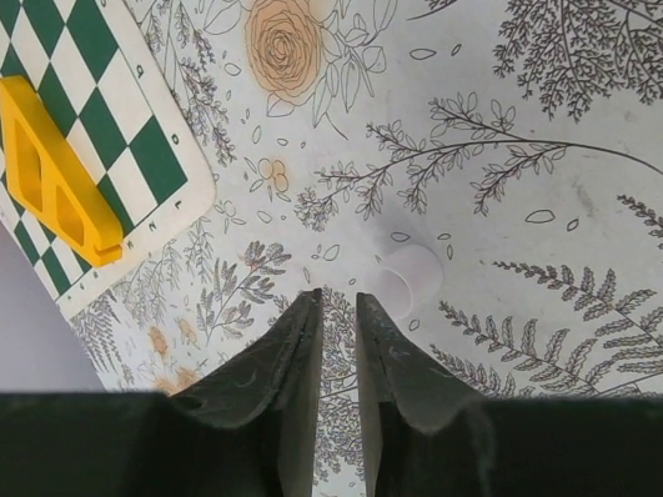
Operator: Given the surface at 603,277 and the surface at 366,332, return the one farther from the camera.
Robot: the surface at 603,277
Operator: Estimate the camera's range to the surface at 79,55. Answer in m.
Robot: approx. 0.291 meters
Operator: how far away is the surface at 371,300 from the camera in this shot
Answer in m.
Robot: approx. 0.134 meters
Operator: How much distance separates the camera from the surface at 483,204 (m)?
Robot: approx. 0.163 meters
